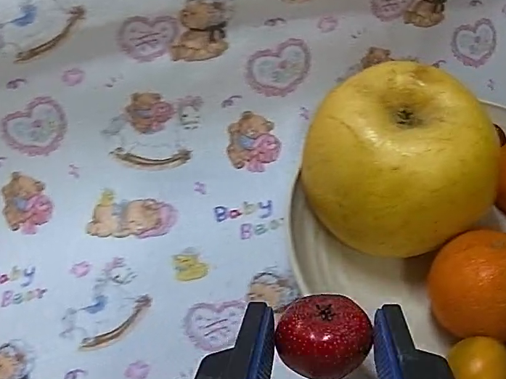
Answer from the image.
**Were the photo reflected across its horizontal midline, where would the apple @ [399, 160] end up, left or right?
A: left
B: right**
B

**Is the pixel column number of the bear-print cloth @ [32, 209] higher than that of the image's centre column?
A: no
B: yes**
A

